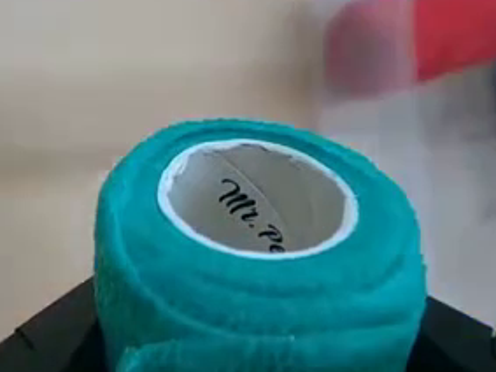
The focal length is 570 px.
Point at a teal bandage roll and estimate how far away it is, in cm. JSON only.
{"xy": [256, 274], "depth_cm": 6.7}
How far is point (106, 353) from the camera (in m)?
0.077
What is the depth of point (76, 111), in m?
0.200
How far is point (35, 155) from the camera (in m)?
0.193
